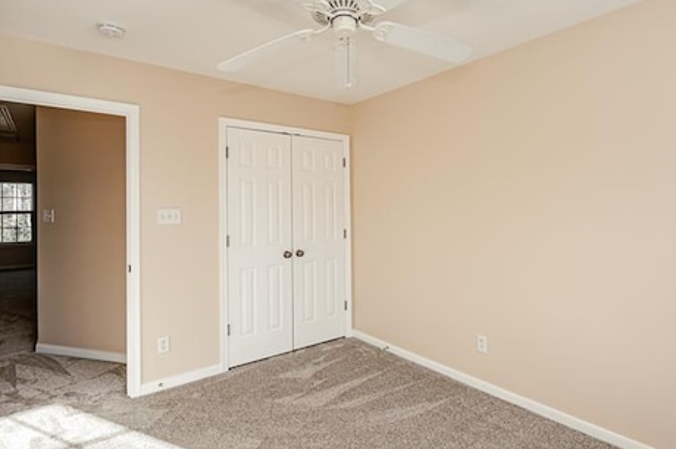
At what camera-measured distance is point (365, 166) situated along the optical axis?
4.02 metres

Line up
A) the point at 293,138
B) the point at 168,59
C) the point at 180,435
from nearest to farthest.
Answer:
the point at 180,435 < the point at 168,59 < the point at 293,138

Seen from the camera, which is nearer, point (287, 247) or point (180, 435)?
point (180, 435)

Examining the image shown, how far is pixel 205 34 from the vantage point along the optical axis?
100 inches

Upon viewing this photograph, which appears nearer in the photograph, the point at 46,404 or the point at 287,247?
the point at 46,404

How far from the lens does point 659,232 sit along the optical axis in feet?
6.62

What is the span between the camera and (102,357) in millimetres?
3747

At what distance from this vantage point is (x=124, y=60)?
2.97 meters

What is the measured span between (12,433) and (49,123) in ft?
8.64

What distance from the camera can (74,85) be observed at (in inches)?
110

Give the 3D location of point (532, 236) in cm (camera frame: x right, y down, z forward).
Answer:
(125, 8, 261)

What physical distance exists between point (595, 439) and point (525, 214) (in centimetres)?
133

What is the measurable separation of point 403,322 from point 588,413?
157cm

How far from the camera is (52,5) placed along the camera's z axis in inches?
87.9

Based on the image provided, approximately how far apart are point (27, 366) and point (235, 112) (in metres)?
2.68

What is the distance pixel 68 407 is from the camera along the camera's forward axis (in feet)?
9.44

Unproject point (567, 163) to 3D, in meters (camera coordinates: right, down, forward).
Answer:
(1.37, -0.36, 2.40)

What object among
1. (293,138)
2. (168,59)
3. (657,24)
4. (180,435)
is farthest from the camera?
(293,138)

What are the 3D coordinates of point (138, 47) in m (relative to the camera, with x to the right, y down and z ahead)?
(-1.28, -1.15, 2.78)

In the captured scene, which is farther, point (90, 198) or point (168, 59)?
point (90, 198)

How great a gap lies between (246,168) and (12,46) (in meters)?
1.62

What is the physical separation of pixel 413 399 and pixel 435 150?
1.84 metres

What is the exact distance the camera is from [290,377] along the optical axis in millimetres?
3283
